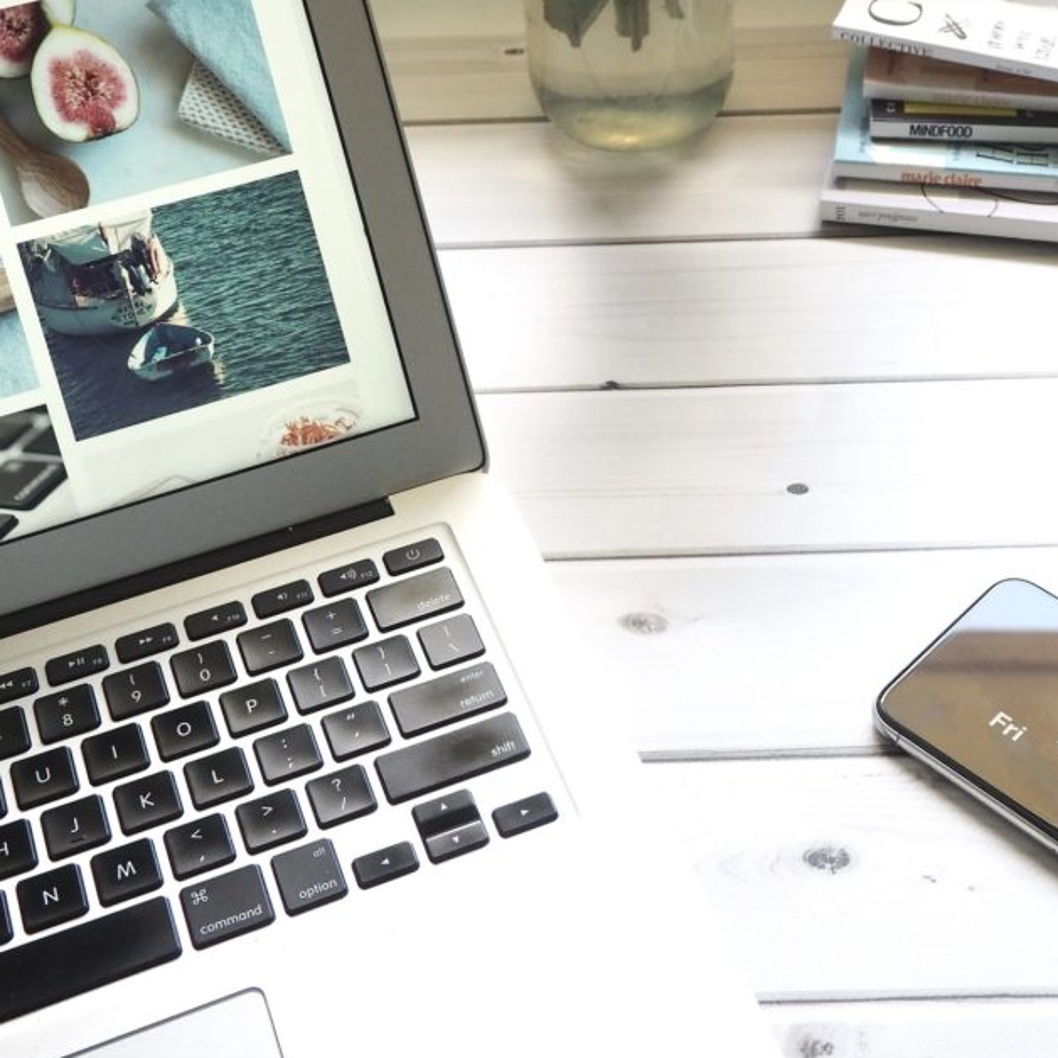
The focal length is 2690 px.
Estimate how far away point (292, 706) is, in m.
0.77
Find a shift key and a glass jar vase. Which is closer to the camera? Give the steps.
Shift key: pixel (450, 757), depth ≈ 75.9 cm
Glass jar vase: pixel (627, 16), depth ≈ 99.1 cm
Comparison: 75.9 < 99.1
Answer: shift key
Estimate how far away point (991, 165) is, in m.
0.98
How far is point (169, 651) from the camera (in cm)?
78.9
